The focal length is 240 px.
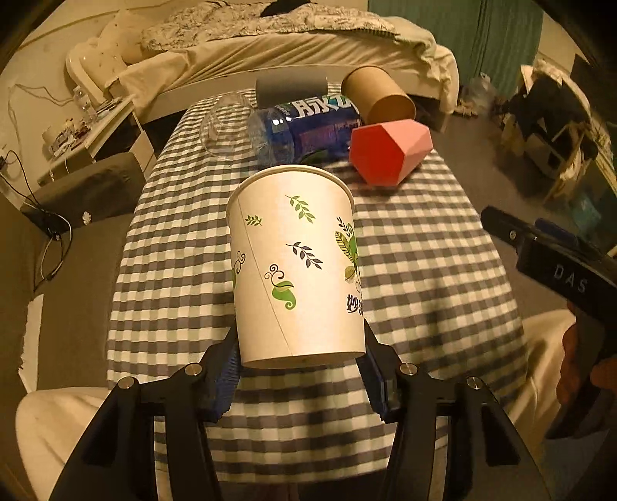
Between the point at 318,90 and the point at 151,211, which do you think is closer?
the point at 151,211

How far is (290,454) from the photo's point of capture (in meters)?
0.123

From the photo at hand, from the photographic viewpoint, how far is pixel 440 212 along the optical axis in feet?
0.708

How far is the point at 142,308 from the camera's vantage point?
17.5 centimetres

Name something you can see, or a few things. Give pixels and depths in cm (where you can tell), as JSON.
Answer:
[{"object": "blue-labelled bottle", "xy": [308, 130], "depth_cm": 20.1}, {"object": "grey tube", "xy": [291, 87], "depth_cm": 26.3}, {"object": "white paper cup", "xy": [297, 262], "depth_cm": 8.7}, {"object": "brown paper cup", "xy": [376, 96], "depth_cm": 22.9}, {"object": "checkered tablecloth", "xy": [424, 251], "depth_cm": 19.5}, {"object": "clear glass", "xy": [223, 127]}]

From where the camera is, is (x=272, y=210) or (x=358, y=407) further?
(x=358, y=407)

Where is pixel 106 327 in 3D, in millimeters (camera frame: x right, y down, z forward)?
(-416, 137, 371)

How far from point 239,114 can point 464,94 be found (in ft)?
8.886

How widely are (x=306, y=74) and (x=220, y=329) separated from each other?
1.111 ft

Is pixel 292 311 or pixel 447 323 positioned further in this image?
pixel 447 323

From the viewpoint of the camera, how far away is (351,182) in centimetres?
23.6

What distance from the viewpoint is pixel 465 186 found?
96.7 cm

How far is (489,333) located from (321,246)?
183 mm

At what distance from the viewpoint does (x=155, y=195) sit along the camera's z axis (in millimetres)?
240

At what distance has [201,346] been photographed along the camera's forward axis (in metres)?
0.160

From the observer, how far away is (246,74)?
853mm

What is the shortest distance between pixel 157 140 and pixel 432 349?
5.434ft

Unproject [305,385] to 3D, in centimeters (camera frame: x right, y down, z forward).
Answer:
(0.4, 8.3, 14.7)
